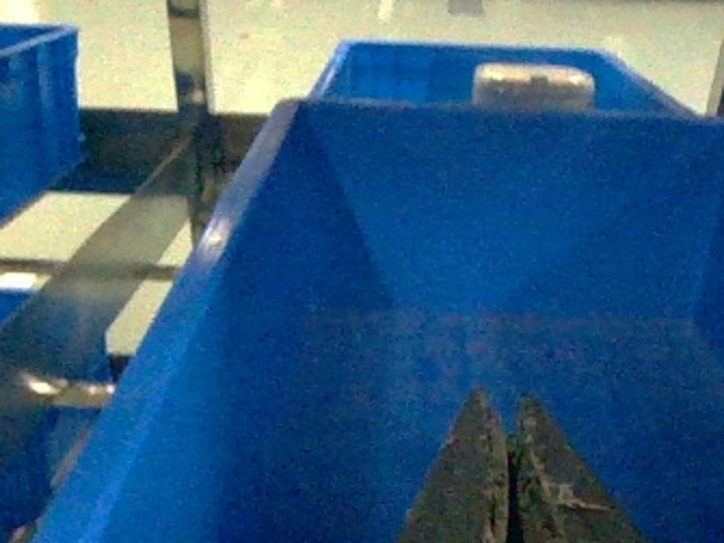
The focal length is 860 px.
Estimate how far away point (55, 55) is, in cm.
98.2
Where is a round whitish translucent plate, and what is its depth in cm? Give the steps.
Location: (532, 85)
Edge pixels: (474, 85), (595, 89)
Apparent span = √((595 - 474)² + (89 - 85)²) = 121 px
True span ≈ 13.2 cm
Depth = focal length × true span / apparent span = 860 × 13.2 / 121 = 93.8 cm
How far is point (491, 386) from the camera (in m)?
0.610
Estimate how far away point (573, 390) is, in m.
0.613
